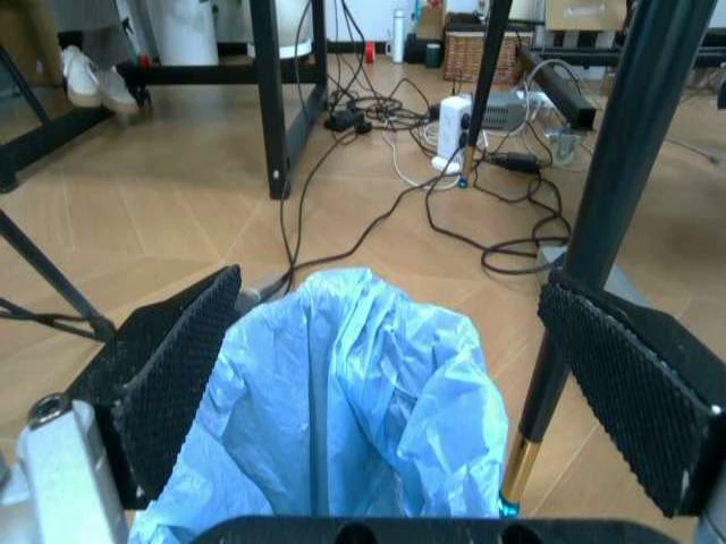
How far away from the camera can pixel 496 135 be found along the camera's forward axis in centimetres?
137.4

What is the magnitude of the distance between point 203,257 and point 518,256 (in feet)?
2.378

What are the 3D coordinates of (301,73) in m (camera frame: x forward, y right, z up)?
(1.584, -0.264, 0.659)

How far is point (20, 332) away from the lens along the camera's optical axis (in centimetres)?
69.8

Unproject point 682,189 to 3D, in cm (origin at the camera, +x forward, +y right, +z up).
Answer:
(105.1, 91.9, 18.6)

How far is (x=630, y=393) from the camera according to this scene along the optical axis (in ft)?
0.272

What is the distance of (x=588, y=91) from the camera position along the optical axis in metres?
1.728

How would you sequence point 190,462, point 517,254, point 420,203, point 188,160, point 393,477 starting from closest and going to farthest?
point 190,462, point 393,477, point 517,254, point 420,203, point 188,160

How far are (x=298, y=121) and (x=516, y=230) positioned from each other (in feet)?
2.528

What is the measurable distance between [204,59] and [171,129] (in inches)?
34.02

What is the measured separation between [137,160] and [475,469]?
1407 mm

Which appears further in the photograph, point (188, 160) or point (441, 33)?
point (441, 33)

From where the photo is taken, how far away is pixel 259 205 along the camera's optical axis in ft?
3.362

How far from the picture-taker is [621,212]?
0.999ft

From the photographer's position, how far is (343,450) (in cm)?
33.4

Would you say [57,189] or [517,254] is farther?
[57,189]

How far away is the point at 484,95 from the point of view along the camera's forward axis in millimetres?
944

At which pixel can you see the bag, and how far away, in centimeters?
(363, 397), 31.5 centimeters
